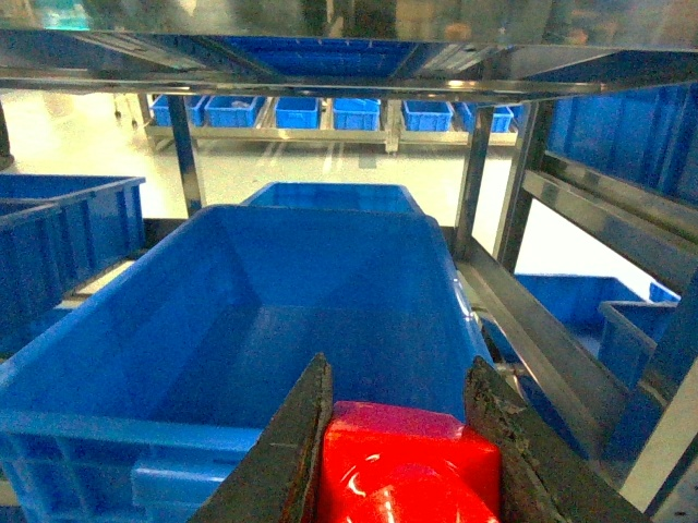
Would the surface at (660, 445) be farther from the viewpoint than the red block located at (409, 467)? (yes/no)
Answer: yes
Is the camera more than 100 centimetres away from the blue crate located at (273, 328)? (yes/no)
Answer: no
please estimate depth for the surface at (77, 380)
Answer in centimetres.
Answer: approximately 33.9 centimetres
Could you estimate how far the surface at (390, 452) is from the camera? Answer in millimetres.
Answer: approximately 74 millimetres
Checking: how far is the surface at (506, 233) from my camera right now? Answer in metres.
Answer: approximately 1.011 metres
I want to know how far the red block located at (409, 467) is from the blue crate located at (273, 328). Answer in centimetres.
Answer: approximately 58.6 centimetres
